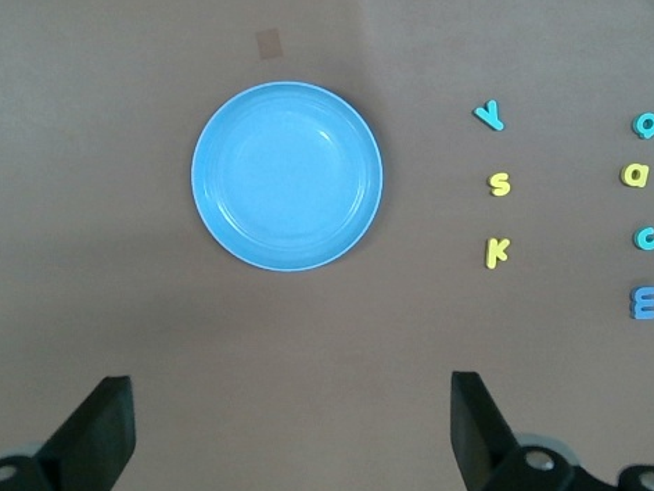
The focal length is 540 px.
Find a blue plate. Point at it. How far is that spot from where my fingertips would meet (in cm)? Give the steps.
Where the fingertips would meet: pixel (294, 384), depth ≈ 16.4 cm
Blue plate: pixel (286, 164), depth ≈ 57.2 cm
Ahead = object depth − fingertip depth = 57.2 − 16.4 = 40.8 cm
Right of the fingertips ≈ -3.5 cm
Down from the fingertips ≈ -8.0 cm
Distance = √(ahead² + right² + down²) = √(40.8² + (-3.5)² + (-8.0)²) = 41.7 cm
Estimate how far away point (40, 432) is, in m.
0.605
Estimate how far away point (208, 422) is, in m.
0.606
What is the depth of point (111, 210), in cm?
58.1
